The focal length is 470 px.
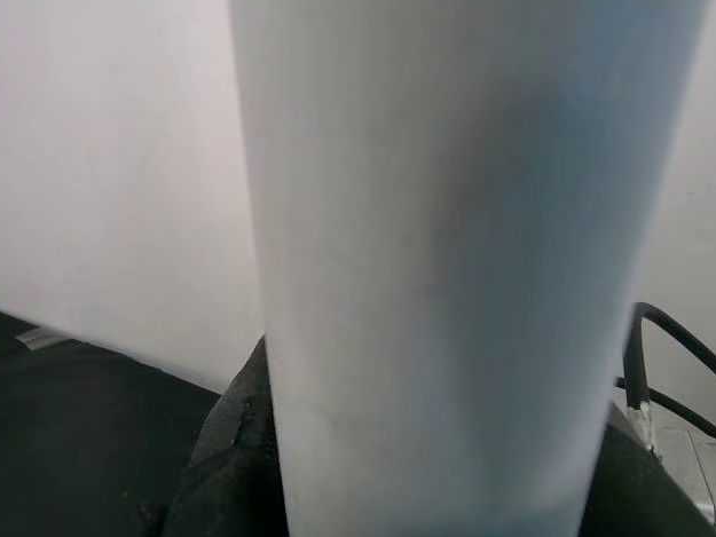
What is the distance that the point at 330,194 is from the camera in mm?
62

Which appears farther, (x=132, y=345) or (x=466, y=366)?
(x=132, y=345)

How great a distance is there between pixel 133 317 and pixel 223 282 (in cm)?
14.6

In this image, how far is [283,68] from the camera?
0.065 meters

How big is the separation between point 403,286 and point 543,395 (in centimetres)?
2.4

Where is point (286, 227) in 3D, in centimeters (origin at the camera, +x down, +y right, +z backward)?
(-0.6, -1.0, -6.8)

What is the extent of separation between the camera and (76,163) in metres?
0.450

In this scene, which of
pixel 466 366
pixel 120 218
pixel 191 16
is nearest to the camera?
pixel 466 366

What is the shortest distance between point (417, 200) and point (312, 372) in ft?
0.094

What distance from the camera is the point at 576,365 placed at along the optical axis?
6.6 cm

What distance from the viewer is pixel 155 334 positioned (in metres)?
0.504

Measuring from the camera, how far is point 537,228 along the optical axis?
5.8 centimetres

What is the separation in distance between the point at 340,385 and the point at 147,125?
40.4cm

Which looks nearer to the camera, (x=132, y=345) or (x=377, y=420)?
(x=377, y=420)

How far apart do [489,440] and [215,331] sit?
43.4 centimetres

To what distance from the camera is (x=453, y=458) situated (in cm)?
6.1

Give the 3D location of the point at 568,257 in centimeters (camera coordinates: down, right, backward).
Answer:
(-0.2, 2.8, -6.2)

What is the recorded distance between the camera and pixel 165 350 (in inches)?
19.95

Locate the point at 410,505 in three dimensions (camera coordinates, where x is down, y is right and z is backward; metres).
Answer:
(0.032, 0.007, -0.062)

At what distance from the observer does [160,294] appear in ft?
1.558

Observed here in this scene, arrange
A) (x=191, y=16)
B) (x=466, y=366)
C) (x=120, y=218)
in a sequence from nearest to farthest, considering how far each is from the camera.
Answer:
(x=466, y=366) < (x=191, y=16) < (x=120, y=218)

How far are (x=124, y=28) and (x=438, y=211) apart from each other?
16.29 inches

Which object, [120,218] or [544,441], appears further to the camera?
[120,218]
